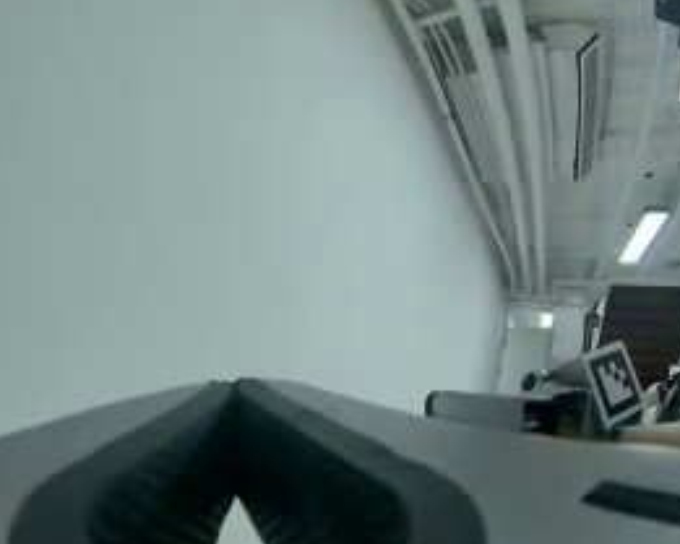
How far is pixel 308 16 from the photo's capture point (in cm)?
121.1

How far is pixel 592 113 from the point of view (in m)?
2.573

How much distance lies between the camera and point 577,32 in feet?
6.715

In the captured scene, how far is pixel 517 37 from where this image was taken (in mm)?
1835

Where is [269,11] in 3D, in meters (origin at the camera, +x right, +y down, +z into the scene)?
(-0.188, -0.800, 1.030)

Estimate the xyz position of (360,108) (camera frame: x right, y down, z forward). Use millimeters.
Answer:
(108, -687, 1594)

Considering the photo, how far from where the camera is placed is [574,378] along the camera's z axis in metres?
0.321

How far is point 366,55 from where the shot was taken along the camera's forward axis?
5.302 ft

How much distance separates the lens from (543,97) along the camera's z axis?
2425mm

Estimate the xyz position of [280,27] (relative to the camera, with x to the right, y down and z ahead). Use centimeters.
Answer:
(-16.3, -77.0, 108.0)

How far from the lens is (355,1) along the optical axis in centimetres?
151.7

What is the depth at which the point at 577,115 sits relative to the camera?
254.7cm
